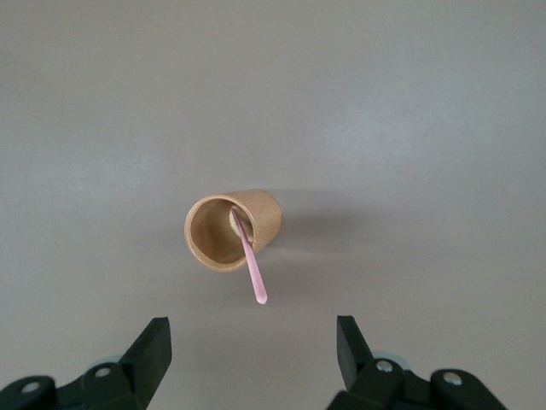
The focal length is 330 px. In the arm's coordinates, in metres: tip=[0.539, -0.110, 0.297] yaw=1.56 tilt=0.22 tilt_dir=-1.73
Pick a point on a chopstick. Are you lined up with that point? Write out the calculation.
Chopstick: at (250, 266)
Going straight down, the gripper lands at: (312, 231)
Error right in the image ≈ -0.044 m
Error up in the image ≈ -0.009 m
Image right, in the arm's axes = (cos(yaw), sin(yaw)) = (cos(1.56), sin(1.56)) = (0.011, 1.000)
Image up, in the arm's axes = (-sin(yaw), cos(yaw)) = (-1.000, 0.011)
Move = error right · image right + error up · image up = -0.044 · (0.011, 1.000) + (-0.009) · (-1.000, 0.011) = (0.009, -0.044) m
New position = tip + move = (0.539, -0.110) + (0.009, -0.044) = (0.548, -0.154) m
Length of the move = √(0.009² + (-0.044)²) = 0.045 m
Lined up (within 0.02 m)? 0.045 ≥ 0.02, so no
